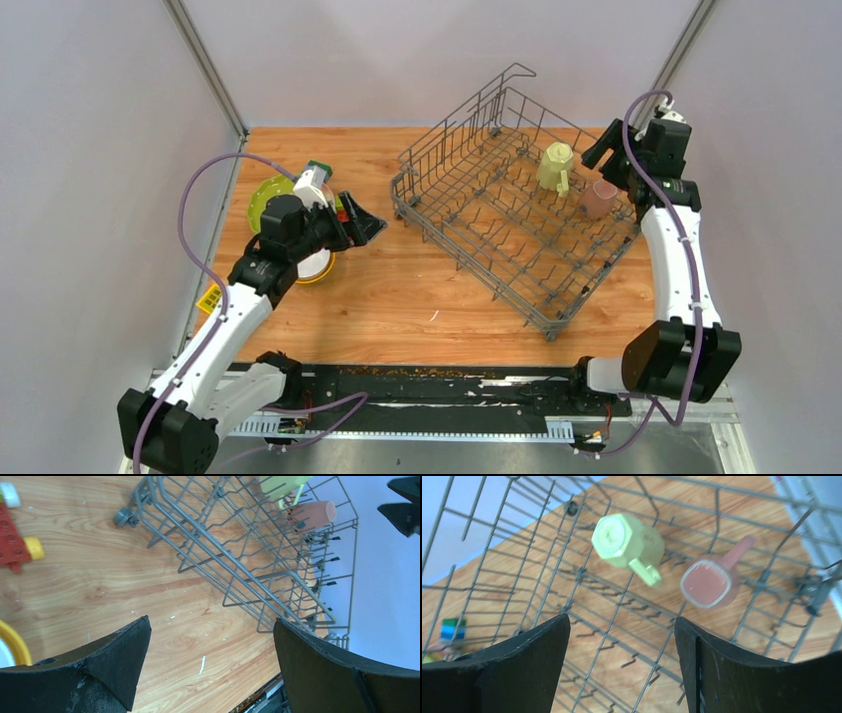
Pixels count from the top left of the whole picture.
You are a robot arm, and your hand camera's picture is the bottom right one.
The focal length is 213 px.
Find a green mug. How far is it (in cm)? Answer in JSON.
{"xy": [627, 540], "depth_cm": 27.4}
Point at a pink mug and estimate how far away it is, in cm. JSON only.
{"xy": [709, 582], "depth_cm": 23.3}
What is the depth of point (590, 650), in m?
0.45
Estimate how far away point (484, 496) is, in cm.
46.8
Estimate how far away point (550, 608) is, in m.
0.51
